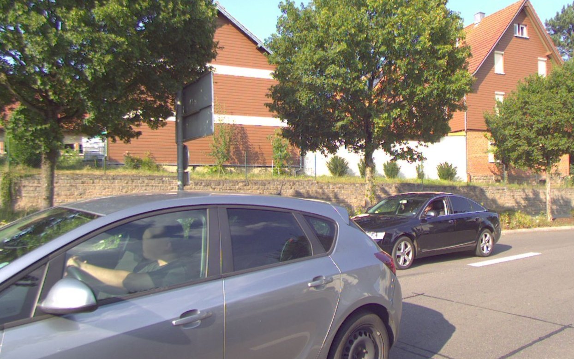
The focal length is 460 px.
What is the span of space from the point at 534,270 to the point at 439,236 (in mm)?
1821

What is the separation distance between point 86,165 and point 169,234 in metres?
21.3

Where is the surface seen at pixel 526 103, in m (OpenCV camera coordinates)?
(10.59, -3.22, 19.78)

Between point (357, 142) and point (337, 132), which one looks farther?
point (357, 142)

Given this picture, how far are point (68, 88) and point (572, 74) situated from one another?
18.7 meters

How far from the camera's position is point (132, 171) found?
2062 cm

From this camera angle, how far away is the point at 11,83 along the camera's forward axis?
10.8m

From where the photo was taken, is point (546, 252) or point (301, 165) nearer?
point (546, 252)

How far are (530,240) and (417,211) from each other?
5.80 m

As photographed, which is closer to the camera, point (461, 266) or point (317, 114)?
point (461, 266)

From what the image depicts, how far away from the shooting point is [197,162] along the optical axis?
78.9 feet

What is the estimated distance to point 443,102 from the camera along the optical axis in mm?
14296

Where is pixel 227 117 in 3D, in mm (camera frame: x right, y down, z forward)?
(-3150, -3195, 24631)

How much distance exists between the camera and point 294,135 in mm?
16101

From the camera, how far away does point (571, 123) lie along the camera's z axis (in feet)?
61.2

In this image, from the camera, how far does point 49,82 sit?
10.6 m

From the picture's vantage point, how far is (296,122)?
49.0 feet

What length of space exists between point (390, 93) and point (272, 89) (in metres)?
3.73

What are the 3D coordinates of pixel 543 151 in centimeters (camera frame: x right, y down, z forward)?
(1102, -118, 1916)

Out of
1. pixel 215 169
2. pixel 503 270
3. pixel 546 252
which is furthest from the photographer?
pixel 215 169

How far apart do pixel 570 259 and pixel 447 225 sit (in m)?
2.86

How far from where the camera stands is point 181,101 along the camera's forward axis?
38.6ft

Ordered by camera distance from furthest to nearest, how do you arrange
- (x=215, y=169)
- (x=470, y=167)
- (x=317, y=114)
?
(x=470, y=167) → (x=215, y=169) → (x=317, y=114)
